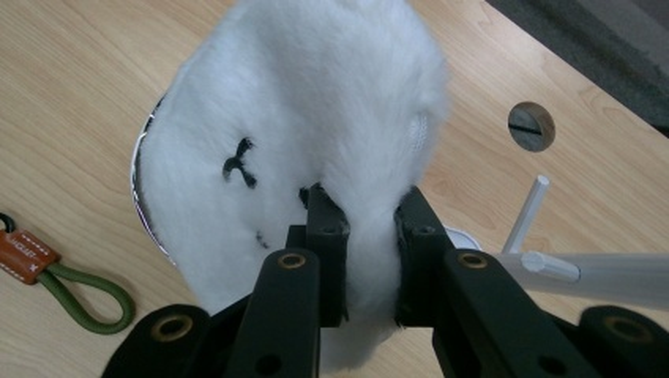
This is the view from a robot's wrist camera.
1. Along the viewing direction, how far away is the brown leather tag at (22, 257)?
221 millimetres.
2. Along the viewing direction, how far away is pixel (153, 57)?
270 millimetres.
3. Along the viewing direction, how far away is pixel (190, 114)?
127 millimetres.
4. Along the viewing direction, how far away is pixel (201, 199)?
132 millimetres.
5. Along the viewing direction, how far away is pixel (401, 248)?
84 millimetres.
